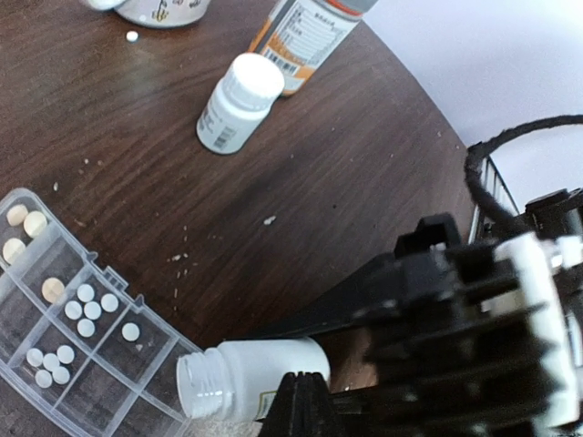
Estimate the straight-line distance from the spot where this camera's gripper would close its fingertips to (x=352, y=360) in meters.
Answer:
0.105

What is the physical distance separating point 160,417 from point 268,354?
0.070 metres

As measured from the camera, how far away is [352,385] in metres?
0.180

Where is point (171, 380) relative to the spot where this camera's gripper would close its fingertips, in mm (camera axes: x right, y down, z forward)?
(-62, 20, 33)

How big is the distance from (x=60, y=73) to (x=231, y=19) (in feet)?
0.520

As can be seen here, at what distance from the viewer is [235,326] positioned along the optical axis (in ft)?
0.504

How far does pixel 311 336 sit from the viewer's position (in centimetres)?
12.0

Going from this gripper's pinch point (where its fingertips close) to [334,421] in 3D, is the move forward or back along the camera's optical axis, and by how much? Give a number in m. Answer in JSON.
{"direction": "back", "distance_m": 0.028}

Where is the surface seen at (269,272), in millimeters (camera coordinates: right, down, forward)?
(-18, 26, 175)

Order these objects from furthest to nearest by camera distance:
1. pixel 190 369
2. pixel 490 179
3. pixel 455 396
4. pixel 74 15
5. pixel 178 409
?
pixel 490 179
pixel 74 15
pixel 178 409
pixel 190 369
pixel 455 396

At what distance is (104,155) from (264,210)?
101mm

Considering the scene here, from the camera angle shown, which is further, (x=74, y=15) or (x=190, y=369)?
(x=74, y=15)

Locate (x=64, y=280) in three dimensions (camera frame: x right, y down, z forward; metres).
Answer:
(-0.108, 0.024, 0.111)

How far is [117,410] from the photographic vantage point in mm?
106

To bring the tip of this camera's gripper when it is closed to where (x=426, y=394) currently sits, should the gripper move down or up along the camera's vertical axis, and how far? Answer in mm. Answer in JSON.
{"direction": "up", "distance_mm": 34}

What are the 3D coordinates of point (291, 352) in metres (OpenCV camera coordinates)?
(-0.003, 0.047, 0.110)

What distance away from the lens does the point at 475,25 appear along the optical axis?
13.28 inches

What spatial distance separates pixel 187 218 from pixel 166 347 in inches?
2.69

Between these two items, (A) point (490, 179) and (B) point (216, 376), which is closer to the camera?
(B) point (216, 376)

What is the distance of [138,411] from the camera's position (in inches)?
4.39

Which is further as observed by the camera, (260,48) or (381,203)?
(381,203)

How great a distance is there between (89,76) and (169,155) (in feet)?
0.259

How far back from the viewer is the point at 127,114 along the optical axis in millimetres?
153

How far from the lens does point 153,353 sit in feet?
0.411

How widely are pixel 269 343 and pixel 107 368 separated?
7.8 centimetres

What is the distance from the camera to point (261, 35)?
18.4cm

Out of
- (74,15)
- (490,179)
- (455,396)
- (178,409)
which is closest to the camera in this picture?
(455,396)
